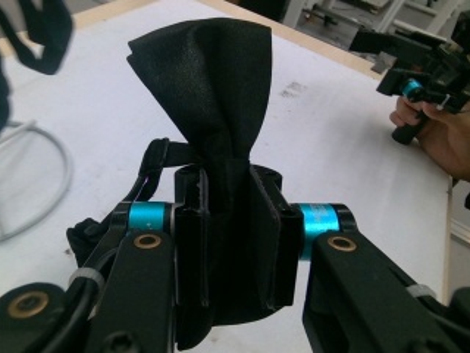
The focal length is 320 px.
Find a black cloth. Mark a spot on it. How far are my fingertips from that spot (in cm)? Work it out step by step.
Where the fingertips would meet: pixel (221, 197), depth ~ 11.4 cm
Black cloth: pixel (201, 62), depth ~ 8.3 cm
Ahead = object depth - fingertip depth = 8.3 - 11.4 = -3.1 cm
Right of the fingertips ~ -0.8 cm
Down from the fingertips ~ -3.7 cm
Distance = sqrt(ahead**2 + right**2 + down**2) = sqrt((-3.1)**2 + (-0.8)**2 + (-3.7)**2) = 4.9 cm
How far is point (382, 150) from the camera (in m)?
0.377
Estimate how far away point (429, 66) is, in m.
0.329
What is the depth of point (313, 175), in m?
0.328
